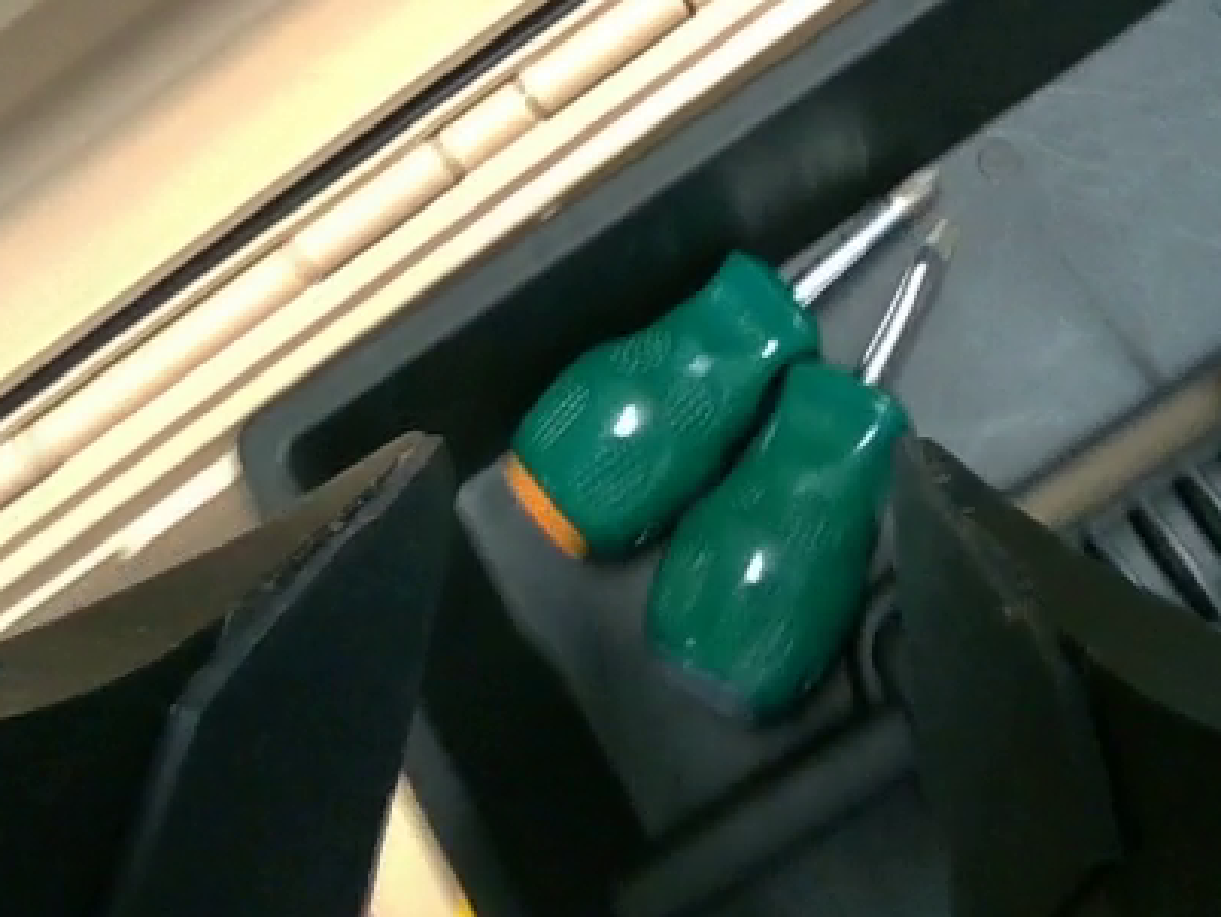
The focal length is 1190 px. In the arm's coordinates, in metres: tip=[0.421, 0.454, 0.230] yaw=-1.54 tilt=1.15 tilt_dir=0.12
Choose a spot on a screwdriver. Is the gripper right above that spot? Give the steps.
Screwdriver: pixel (763, 572)
Going straight down, the gripper lands at: (746, 509)
Offset right in the picture ≈ 0.003 m
Offset up in the picture ≈ -0.010 m
Picture right, in the arm's axes = (cos(yaw), sin(yaw)) = (cos(-1.54), sin(-1.54)) = (0.031, -1.000)
Picture up, in the arm's axes = (-sin(yaw), cos(yaw)) = (1.000, 0.031)
Move = offset right * picture right + offset up * picture up = 0.003 * (0.031, -1.000) + (-0.010) * (1.000, 0.031) = (-0.010, -0.003) m
New position = tip + move = (0.421, 0.454) + (-0.010, -0.003) = (0.411, 0.451) m
Length of the move = sqrt((-0.010)^2 + (-0.003)^2) = 0.010 m
Lined up (within 0.02 m)? 0.010 < 0.02, so yes
